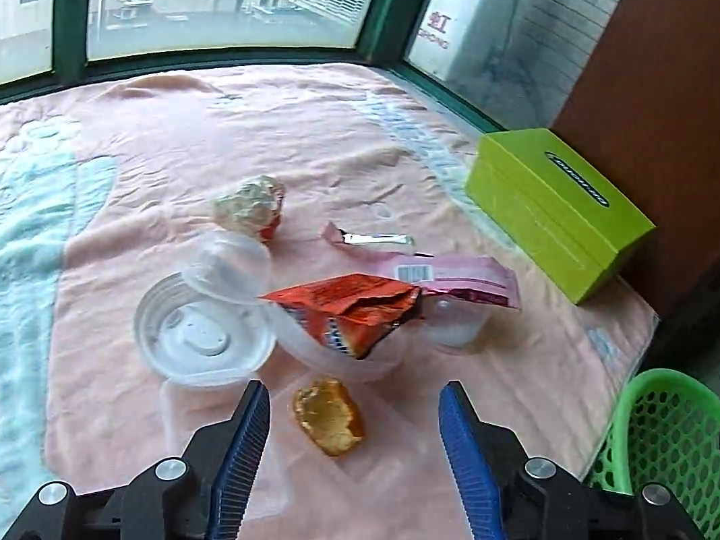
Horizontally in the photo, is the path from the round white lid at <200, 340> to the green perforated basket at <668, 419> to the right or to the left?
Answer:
Right
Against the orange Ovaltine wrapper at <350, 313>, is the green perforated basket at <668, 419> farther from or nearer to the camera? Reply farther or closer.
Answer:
Farther
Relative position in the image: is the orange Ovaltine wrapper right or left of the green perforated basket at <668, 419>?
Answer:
Left
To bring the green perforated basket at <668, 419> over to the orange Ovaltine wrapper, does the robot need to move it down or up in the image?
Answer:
Up
